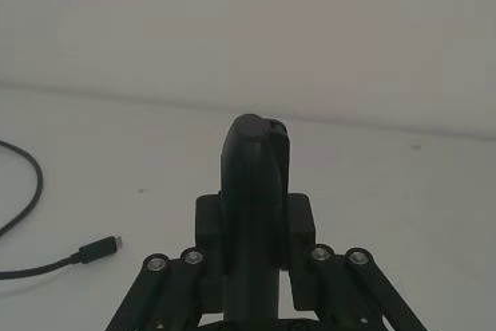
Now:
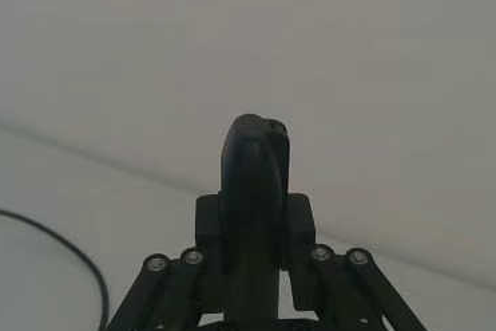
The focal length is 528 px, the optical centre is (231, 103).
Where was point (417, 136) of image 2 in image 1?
[287, 9]
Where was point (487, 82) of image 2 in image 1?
out of view
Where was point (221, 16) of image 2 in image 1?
out of view
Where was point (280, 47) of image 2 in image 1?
out of view
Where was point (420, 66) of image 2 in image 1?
out of view
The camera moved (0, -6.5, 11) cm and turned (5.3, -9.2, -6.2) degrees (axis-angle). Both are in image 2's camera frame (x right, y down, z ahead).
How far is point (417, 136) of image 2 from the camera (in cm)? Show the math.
In image 1: (287, 9)
Lens distortion: small
Corrected for the turn = (287, 9) rotated by (-5.3, 9.2, 6.2) degrees = (381, 68)
Shift in y = 68 - 136 = -68 px
Pixels from centre = 68 - 103 = -35 px
Depth = (focal length * move down - pixels from centre * move ahead) / shift = (528 * (-6.5) - (-35) * 11) / (-68) = (-3432 - (-385)) / (-68) = -3047 / (-68) = 44.8 cm
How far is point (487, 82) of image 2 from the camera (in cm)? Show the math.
In image 1: out of view, so can't triangulate
Depth by eye ≈ 40.9 cm
